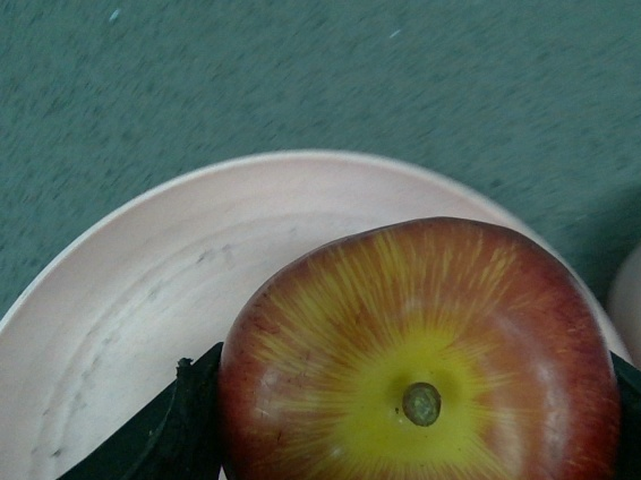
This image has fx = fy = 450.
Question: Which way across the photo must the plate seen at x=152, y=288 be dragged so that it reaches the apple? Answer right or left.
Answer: Right.

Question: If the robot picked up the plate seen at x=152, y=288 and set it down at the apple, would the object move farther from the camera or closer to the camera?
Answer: Closer.

